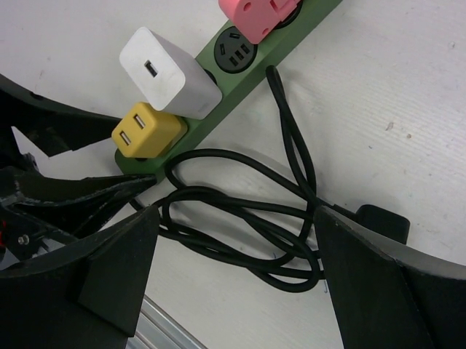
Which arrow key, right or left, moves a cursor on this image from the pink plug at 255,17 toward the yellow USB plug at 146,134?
Left.
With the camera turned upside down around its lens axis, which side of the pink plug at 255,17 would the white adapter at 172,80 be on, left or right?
Right.
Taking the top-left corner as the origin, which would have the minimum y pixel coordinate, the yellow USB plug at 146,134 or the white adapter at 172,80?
The white adapter.
